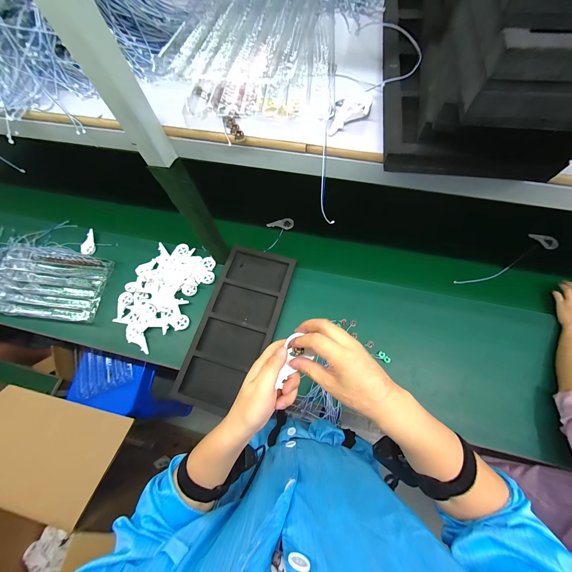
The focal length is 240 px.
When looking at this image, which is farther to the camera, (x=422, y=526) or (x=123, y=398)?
(x=123, y=398)

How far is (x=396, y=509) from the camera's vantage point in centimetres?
28.1

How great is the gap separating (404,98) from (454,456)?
0.486 m

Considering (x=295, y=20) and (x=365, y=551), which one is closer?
(x=365, y=551)

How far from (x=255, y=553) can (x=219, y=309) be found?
563mm

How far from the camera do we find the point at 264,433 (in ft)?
1.810

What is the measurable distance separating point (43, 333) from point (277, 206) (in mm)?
849

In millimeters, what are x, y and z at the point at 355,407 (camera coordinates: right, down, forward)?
(80, 139, 277)

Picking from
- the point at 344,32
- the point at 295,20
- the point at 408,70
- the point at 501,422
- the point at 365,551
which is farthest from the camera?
the point at 501,422

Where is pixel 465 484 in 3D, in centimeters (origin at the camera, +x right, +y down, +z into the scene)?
(20.1, 22.2, 27.0)

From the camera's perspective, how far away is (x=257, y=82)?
1.261ft

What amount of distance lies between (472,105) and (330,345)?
0.281 metres

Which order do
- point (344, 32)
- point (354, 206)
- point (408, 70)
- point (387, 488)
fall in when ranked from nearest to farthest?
point (387, 488) → point (408, 70) → point (344, 32) → point (354, 206)

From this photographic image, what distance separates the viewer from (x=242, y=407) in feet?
0.972

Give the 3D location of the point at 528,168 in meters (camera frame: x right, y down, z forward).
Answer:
(0.319, -0.154, 0.316)

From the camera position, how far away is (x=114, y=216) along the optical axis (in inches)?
33.86

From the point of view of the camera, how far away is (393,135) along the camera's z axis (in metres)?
0.345

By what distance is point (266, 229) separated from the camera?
2.808 ft

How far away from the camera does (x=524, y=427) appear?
62.0 centimetres

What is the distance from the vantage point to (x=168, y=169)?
0.449 meters

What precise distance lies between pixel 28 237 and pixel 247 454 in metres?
1.083

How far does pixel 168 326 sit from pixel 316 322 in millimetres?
575

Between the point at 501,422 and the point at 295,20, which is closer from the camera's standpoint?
the point at 295,20
